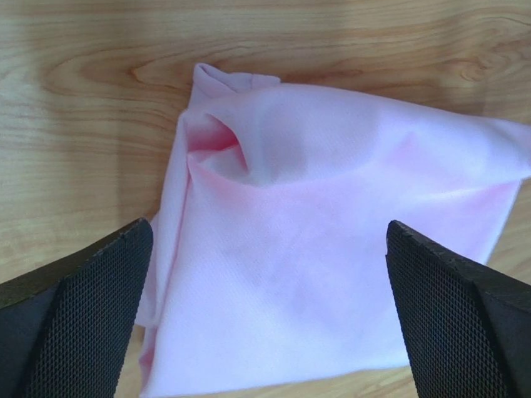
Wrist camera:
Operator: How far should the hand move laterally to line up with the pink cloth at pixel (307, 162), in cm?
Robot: Right 1.6 cm.
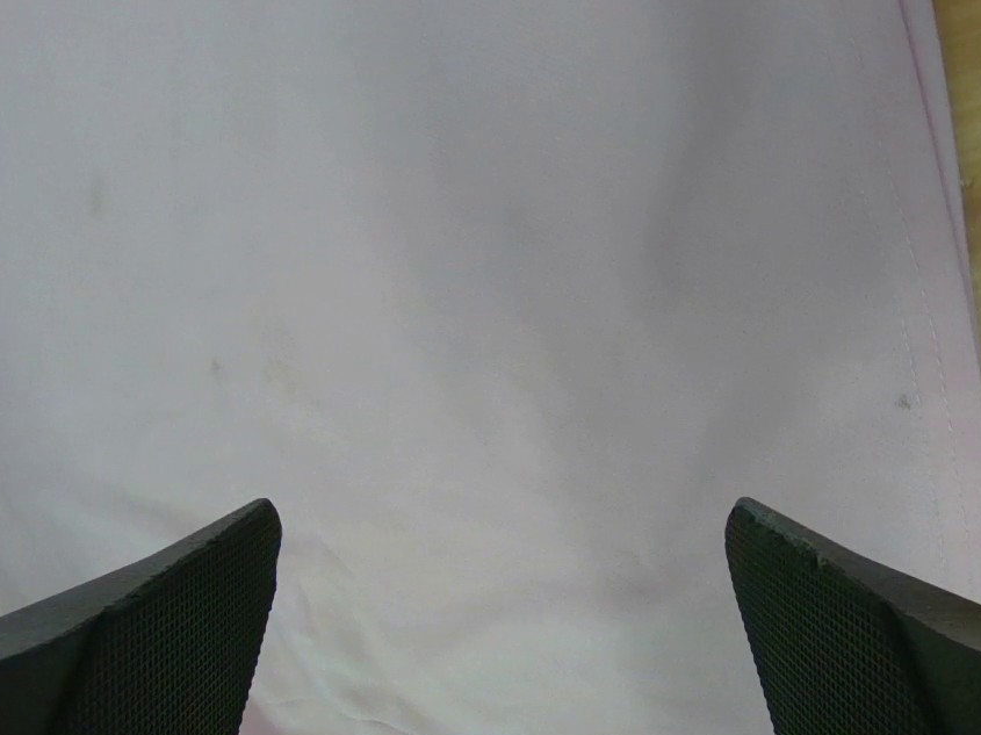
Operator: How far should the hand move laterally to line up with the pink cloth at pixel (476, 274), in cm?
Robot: Left 1.1 cm.
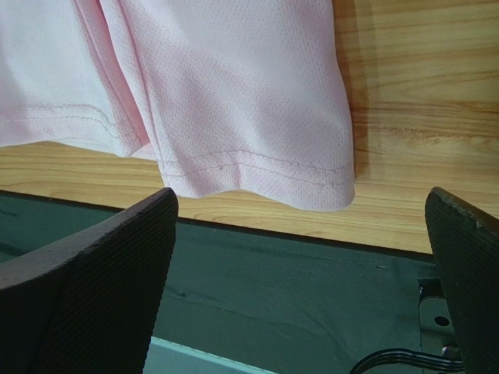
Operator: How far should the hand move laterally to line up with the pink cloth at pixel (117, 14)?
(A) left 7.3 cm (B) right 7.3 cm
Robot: A
